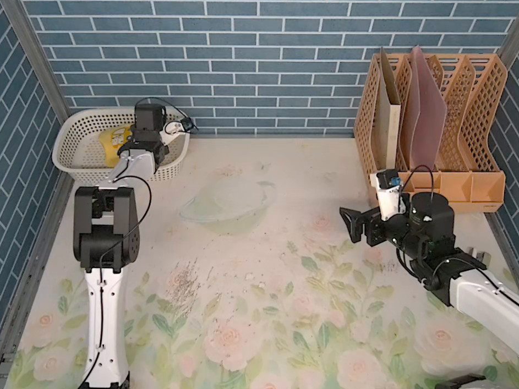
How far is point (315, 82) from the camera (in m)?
1.116
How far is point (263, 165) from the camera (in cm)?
116.3
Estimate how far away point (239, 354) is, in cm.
83.7
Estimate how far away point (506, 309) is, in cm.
52.6
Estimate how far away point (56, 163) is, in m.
1.053
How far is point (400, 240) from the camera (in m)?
0.734
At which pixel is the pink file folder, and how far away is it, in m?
(424, 108), 0.937 m
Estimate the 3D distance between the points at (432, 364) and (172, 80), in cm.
91.9
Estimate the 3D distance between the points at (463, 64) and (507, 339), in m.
0.767
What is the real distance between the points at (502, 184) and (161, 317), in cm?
89.2
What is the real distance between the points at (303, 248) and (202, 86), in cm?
52.1
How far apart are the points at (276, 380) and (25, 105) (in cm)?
87.0
